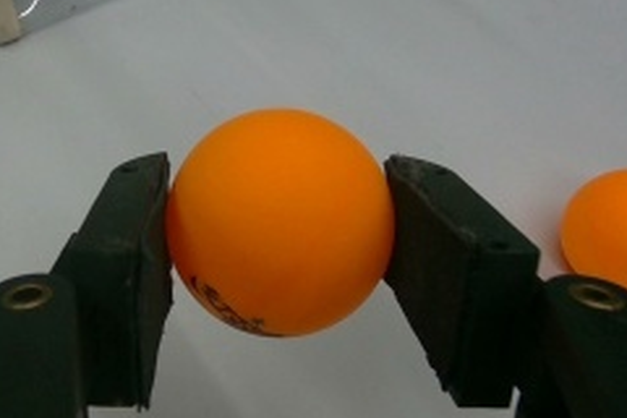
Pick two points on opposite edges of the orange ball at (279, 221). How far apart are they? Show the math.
True span ≈ 3.2 cm
Edges: (279, 111), (279, 335)
Span in pixels = 335 - 111 = 224 px
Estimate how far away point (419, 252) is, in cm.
8.0
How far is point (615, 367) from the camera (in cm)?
5.4
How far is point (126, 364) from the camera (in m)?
0.07
